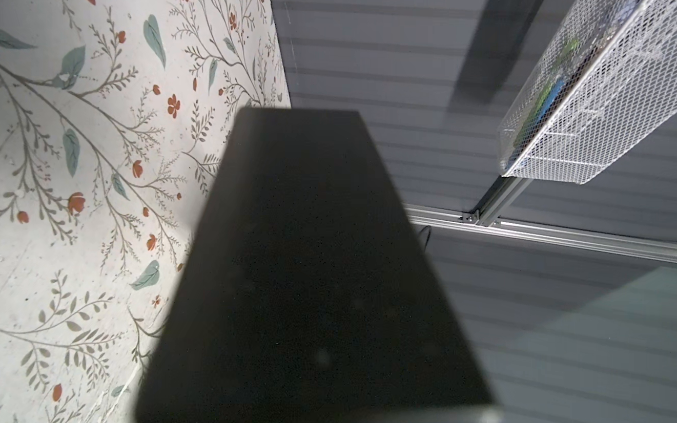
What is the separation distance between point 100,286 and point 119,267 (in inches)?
0.69

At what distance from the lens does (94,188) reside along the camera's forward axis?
18.9 centimetres

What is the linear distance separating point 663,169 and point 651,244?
0.320m

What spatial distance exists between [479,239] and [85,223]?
0.915 meters

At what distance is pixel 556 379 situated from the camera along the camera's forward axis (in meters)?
0.808

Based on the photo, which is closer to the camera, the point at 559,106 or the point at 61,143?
the point at 61,143

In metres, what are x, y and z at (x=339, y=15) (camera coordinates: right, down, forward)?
(-0.001, -0.260, 0.500)

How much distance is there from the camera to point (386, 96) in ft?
2.040

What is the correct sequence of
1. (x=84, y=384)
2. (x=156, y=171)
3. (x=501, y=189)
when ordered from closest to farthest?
(x=84, y=384)
(x=156, y=171)
(x=501, y=189)

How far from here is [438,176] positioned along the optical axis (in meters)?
0.814

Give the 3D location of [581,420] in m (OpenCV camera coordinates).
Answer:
(0.506, 0.412, 0.775)

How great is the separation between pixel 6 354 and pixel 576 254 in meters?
1.076

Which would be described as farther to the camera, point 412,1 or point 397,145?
point 397,145

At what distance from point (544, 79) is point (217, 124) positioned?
396 millimetres

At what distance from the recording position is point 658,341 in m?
0.842

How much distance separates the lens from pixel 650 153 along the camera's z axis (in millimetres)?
649

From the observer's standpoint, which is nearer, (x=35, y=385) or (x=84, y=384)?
(x=35, y=385)

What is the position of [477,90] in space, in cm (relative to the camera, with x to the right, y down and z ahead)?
(21.8, -17.9, 58.3)

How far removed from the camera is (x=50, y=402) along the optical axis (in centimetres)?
17.5

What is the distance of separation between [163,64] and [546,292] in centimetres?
94.0

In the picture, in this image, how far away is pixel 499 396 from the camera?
794 mm

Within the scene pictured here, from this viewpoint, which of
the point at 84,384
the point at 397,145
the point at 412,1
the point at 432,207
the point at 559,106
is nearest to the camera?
the point at 84,384

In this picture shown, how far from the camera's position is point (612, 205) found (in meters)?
0.805
